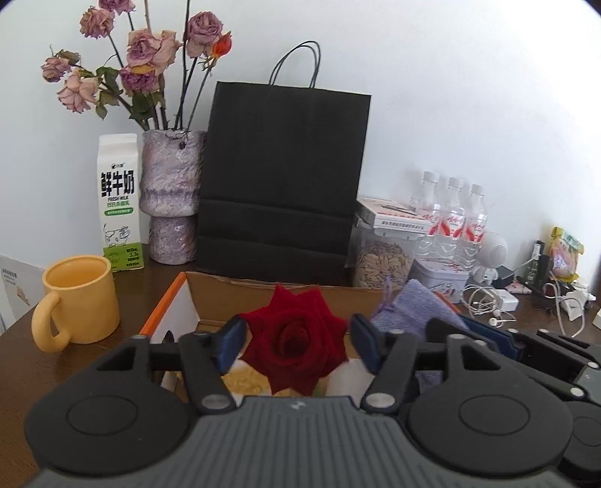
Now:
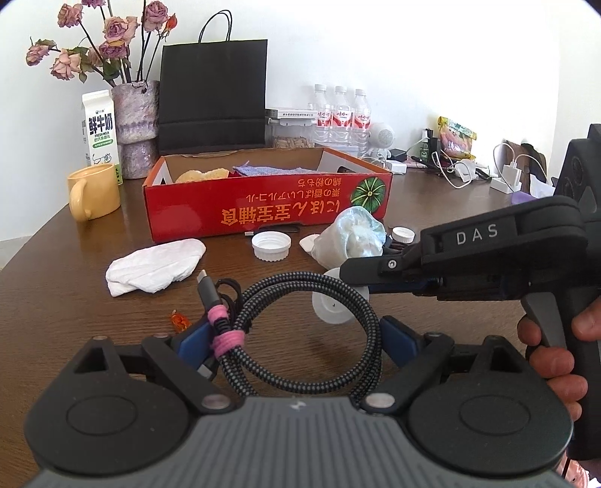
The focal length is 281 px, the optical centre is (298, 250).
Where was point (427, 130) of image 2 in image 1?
[539, 243]
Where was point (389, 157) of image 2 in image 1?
[495, 280]
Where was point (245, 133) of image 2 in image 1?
[320, 236]
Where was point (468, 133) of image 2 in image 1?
[577, 245]
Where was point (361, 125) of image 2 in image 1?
[473, 237]
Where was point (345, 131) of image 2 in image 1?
[452, 243]
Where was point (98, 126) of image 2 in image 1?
[114, 186]
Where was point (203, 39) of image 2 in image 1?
[277, 81]
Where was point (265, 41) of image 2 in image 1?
[367, 98]
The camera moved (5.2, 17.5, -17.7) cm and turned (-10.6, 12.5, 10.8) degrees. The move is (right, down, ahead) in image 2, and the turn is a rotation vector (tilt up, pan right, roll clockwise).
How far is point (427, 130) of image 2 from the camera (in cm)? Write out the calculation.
Same point in image 1: (539, 243)
Lens distortion: too large to triangulate
Depth ≈ 81.8 cm
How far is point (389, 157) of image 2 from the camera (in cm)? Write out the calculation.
Same point in image 1: (495, 280)
Lens distortion: too large to triangulate
Depth ≈ 81.1 cm
